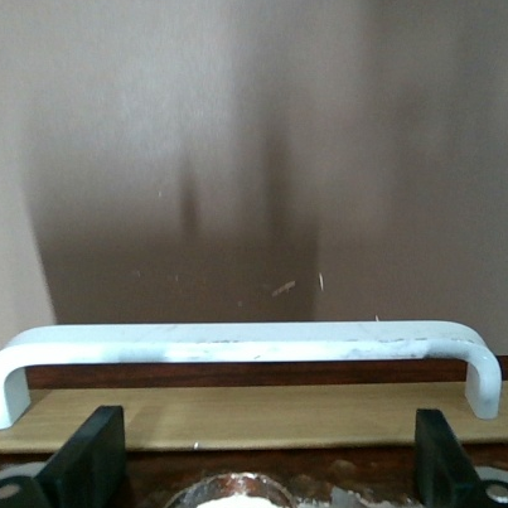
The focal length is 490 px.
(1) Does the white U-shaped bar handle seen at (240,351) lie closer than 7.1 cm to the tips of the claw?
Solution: Yes
